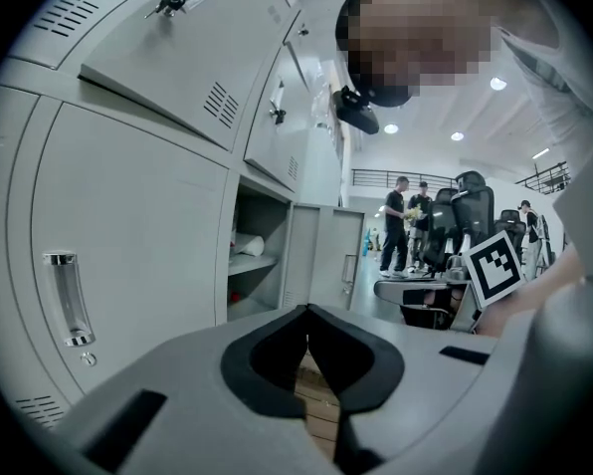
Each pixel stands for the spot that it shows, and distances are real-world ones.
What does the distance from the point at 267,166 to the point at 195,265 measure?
0.255 metres

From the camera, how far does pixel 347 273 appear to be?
1.590ft

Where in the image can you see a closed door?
(128,264)

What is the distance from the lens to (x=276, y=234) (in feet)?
1.879

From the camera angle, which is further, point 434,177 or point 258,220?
point 434,177

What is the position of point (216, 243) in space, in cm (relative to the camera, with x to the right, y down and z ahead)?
(-14.2, 1.1, 25.0)

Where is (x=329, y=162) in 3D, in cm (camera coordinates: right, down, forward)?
(16.0, -35.9, 66.5)

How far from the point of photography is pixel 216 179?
8.95 inches

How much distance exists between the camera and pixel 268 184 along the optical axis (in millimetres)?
361

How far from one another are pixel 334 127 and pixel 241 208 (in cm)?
477.6

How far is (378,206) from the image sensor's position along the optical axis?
5.419 metres

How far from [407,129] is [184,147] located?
21.825 ft

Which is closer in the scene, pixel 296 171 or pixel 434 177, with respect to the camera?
pixel 296 171

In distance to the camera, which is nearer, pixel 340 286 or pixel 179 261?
pixel 179 261

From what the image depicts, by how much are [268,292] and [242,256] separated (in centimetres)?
19.9

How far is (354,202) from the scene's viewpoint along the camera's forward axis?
5.690m

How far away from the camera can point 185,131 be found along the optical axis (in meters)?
0.157

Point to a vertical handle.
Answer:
(66, 300)

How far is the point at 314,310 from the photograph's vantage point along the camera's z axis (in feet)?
0.318
